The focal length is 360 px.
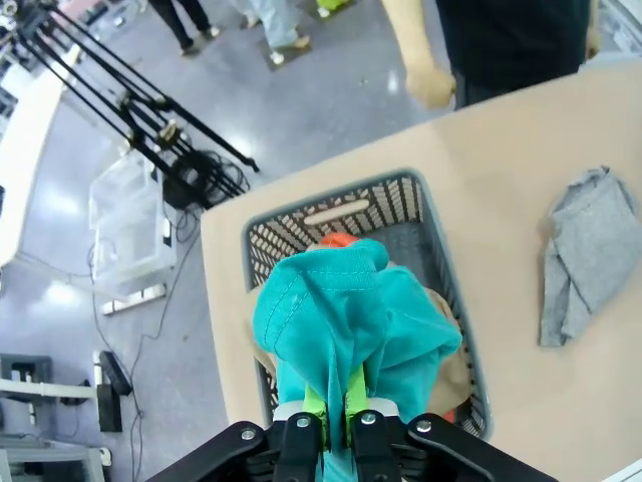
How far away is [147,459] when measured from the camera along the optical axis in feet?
4.767

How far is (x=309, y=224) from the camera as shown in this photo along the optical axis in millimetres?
458

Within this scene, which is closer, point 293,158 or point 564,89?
point 564,89

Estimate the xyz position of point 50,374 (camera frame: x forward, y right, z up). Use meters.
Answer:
(1.865, -1.868, -0.778)

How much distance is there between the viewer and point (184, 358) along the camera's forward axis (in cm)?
156.3

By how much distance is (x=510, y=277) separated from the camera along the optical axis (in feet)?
1.417

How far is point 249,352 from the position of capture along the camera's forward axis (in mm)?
520

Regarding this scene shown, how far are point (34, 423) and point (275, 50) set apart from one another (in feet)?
9.701

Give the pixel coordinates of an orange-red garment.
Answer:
(337, 241)

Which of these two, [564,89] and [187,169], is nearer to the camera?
[564,89]

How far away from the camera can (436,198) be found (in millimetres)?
494

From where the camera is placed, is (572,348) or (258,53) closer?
(572,348)

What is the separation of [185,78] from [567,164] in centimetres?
248.5

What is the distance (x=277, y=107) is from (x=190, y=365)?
4.510ft

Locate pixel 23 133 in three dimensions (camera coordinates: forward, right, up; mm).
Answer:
(1067, -1267, 526)

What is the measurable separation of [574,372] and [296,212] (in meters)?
0.408

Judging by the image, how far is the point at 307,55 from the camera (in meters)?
1.870

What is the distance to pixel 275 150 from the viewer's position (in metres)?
1.735
